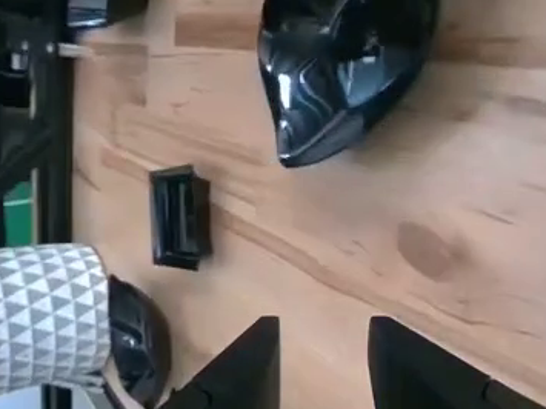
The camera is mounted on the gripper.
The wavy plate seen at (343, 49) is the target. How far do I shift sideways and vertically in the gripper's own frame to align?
right by 10 mm, up by 60 mm

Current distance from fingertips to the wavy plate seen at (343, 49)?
~108 mm

